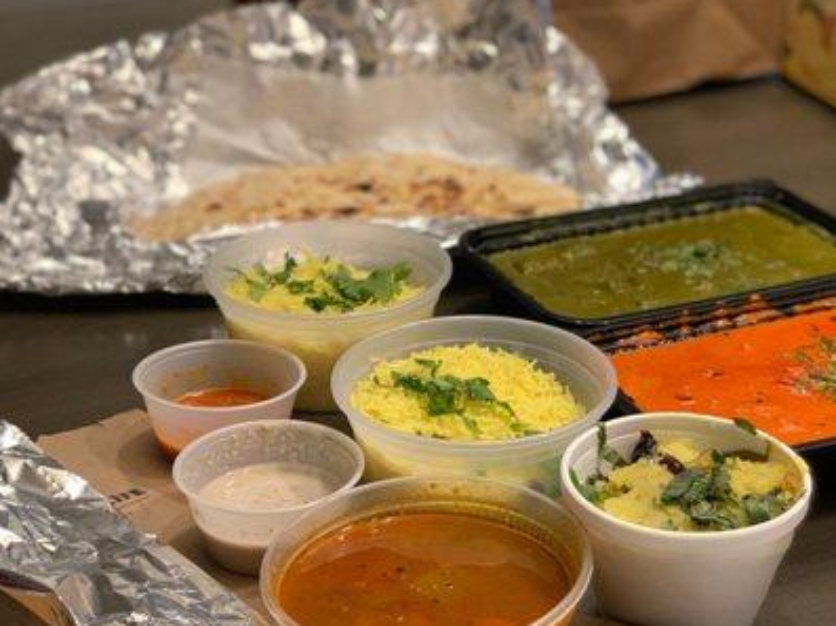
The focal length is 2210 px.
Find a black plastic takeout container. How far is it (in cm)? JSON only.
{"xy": [662, 211], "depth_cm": 109.0}
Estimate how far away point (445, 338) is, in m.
0.93
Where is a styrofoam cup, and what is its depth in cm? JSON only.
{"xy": [683, 561], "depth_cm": 78.9}
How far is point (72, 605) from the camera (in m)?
0.76
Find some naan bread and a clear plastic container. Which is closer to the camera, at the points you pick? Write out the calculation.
Naan bread: pixel (361, 197), depth ≈ 114.7 cm
Clear plastic container: pixel (487, 454), depth ≈ 84.4 cm
Comparison: 84.4 < 114.7
Closer to the camera: clear plastic container
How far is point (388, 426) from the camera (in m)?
0.86
